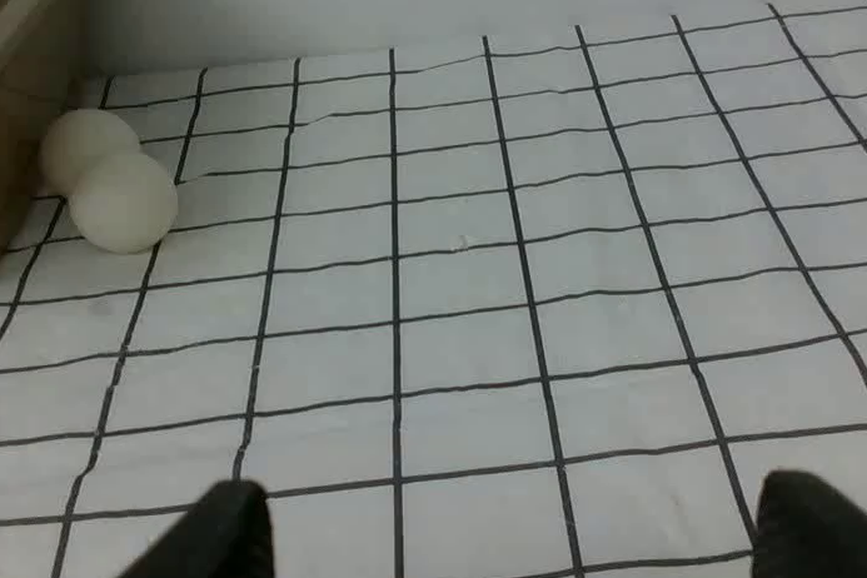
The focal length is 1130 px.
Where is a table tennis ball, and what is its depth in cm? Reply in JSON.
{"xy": [89, 134], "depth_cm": 47.0}
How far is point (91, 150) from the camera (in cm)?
46.6
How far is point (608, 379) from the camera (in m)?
0.355
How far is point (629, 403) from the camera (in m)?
0.345
